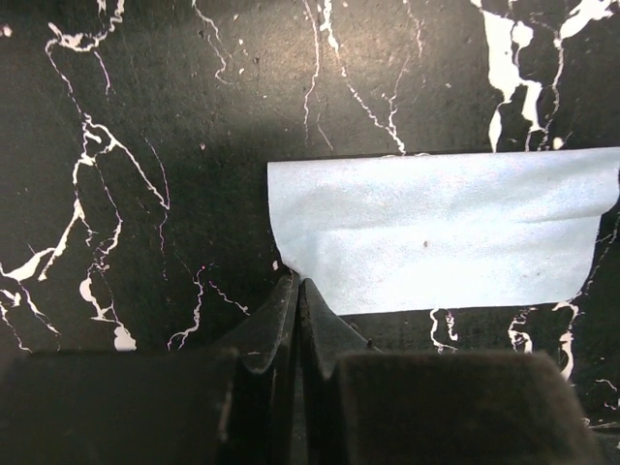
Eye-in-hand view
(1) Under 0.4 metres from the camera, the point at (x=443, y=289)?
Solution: yes
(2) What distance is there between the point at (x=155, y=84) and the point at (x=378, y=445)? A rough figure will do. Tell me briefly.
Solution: Approximately 0.13 metres.
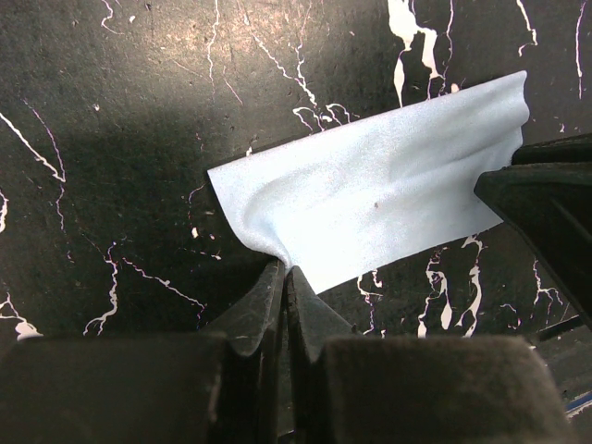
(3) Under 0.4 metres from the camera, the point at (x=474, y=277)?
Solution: yes
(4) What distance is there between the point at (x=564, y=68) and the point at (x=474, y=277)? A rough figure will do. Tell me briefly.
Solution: Approximately 0.10 metres.
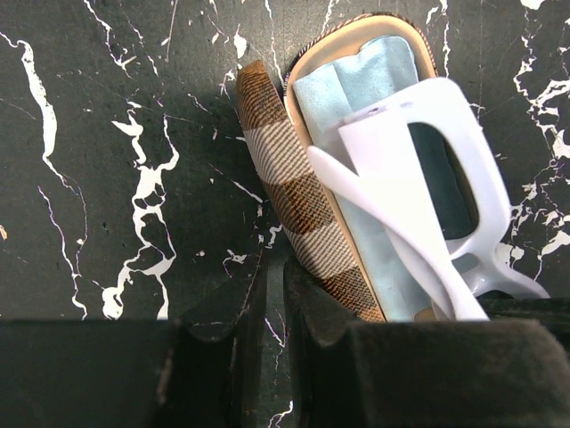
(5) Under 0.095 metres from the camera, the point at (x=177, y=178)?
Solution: no
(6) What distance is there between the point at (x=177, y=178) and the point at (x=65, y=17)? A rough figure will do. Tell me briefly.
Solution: Approximately 0.08 metres.
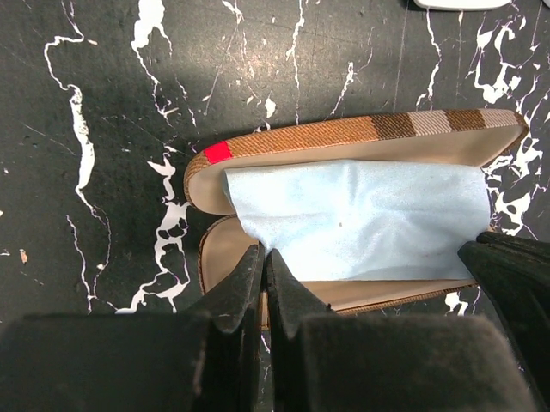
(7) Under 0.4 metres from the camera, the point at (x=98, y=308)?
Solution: yes
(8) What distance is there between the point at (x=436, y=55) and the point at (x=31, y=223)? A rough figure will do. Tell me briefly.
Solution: Approximately 0.23 metres.
